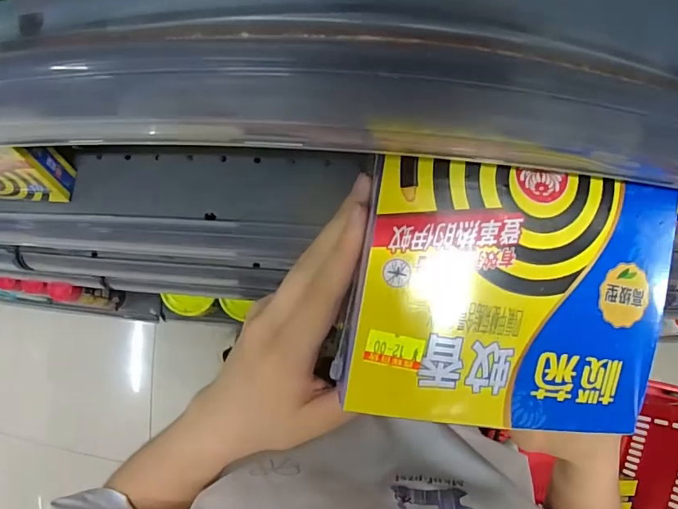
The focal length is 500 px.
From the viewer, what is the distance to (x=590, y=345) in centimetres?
18.4

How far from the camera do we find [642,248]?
0.182 m

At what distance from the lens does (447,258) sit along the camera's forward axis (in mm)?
180

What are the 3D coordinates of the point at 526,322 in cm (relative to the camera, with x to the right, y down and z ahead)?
(7.2, 2.6, 18.3)

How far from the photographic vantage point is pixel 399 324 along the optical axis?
0.591ft

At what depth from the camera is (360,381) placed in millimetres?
179

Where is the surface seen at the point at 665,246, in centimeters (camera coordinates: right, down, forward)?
(14.0, -0.4, 18.2)

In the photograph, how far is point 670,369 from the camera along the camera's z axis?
1.309 meters

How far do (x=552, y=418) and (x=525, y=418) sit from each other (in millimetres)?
13

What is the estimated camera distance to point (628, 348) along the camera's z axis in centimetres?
18.4

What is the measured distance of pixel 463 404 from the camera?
0.182 meters

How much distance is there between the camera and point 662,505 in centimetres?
68.9

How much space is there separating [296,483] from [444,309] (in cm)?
17.3

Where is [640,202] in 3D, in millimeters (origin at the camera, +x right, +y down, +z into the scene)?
(125, -21, 181)
